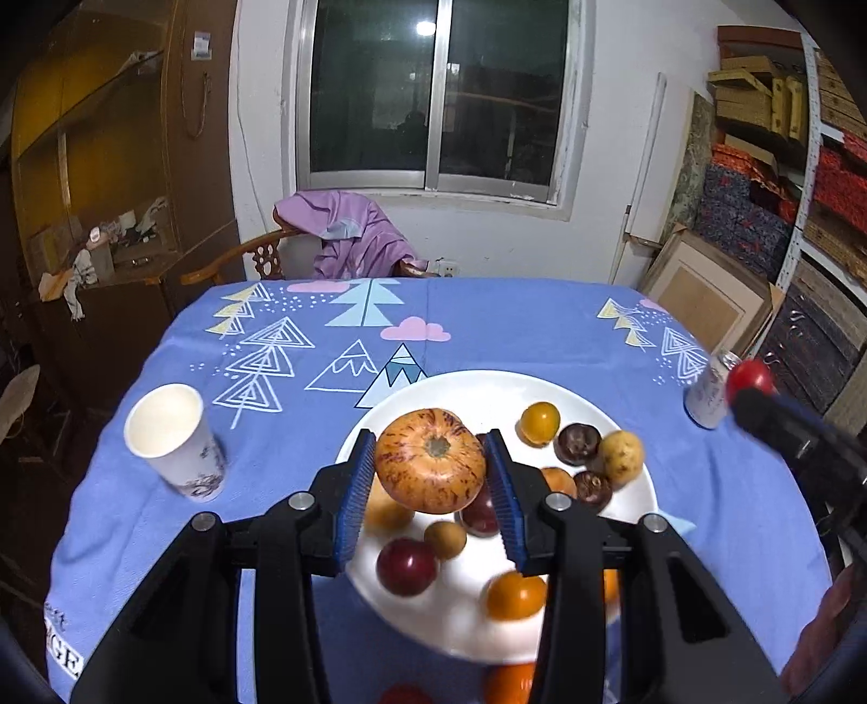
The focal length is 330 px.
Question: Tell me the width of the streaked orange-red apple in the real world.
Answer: Maybe 3.7 cm.

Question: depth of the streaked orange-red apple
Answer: Around 10.4 cm.

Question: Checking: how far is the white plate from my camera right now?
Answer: 14.8 cm or so.

